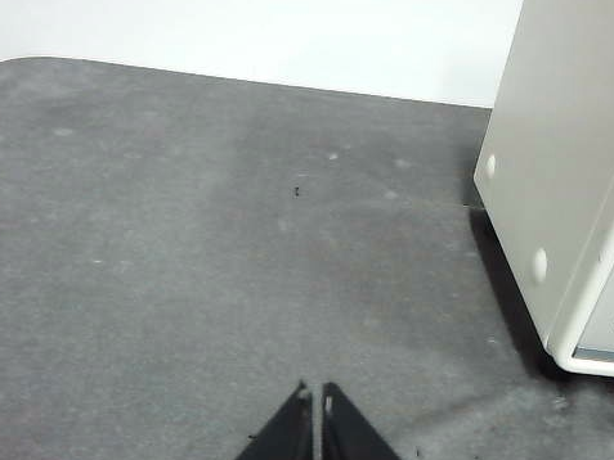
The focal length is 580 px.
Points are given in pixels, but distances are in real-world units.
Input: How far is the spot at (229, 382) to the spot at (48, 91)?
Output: Estimated: 43.2 cm.
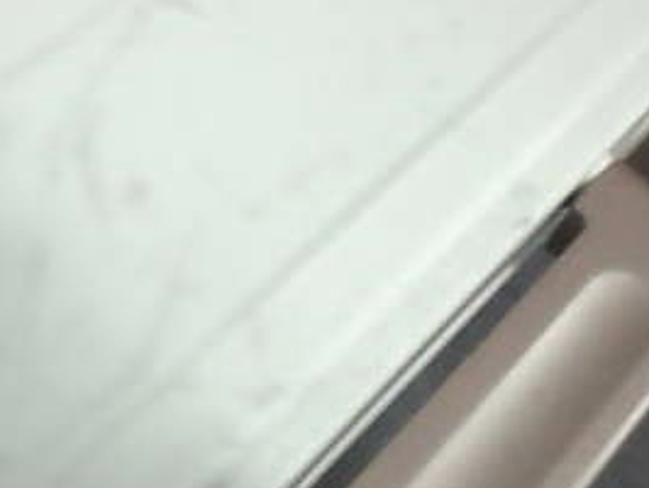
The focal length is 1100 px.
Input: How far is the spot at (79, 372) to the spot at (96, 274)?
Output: Estimated: 1.2 cm.
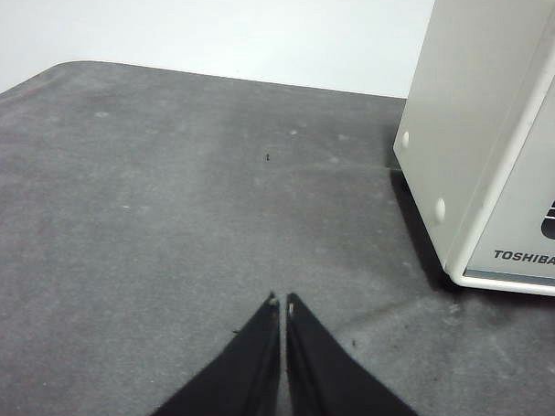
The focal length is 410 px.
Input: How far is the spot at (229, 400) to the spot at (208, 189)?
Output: Estimated: 32.5 cm.
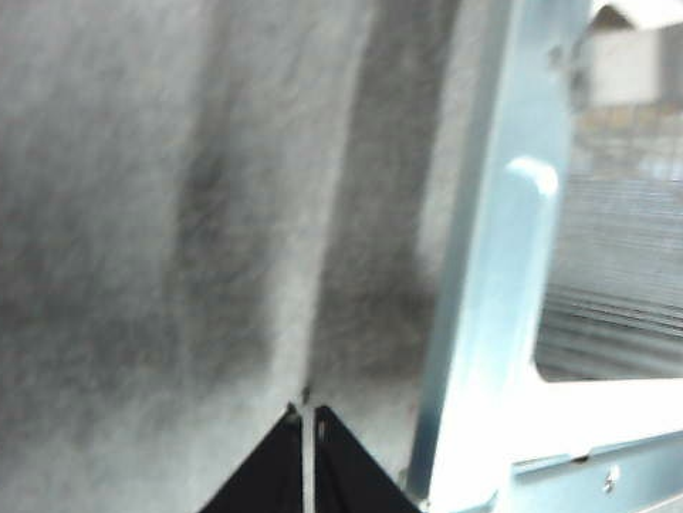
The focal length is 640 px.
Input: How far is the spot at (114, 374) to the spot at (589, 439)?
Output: Estimated: 12.8 cm.
